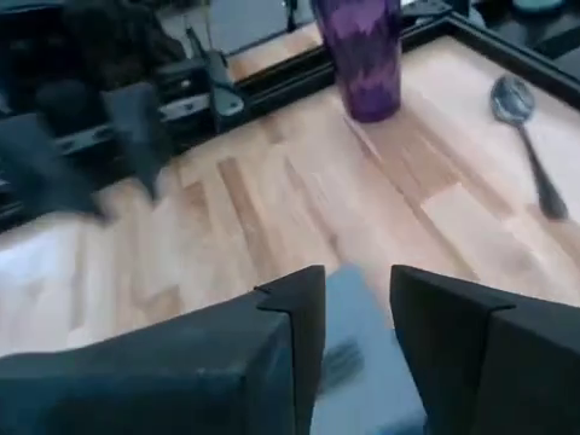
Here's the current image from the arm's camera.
- nearer of the spot at column 430, row 180 and the spot at column 268, row 123: The spot at column 430, row 180
- depth at the spot at column 347, row 378: 25 centimetres
- depth of the spot at column 94, row 412: 4 centimetres
- depth to the spot at column 264, row 110: 49 centimetres
